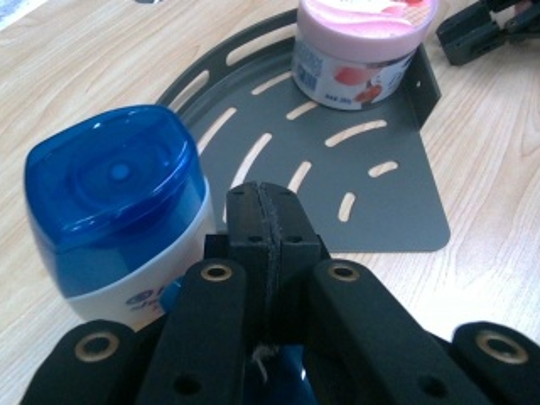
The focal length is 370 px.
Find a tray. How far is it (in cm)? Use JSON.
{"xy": [382, 211], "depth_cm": 25.8}
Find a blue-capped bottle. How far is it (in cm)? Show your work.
Location: (115, 198)
Edges: (40, 244), (207, 192)
Size in the image = sqrt((207 - 40)^2 + (244 - 192)^2) = 175 px
Physical size ≈ 4.5 cm
Distance = focal length * physical size / size in the image = 370 * 4.5 / 175 = 9.5 cm
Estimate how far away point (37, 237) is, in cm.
9.1
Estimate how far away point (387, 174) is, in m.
0.27
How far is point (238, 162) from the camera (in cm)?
28.5
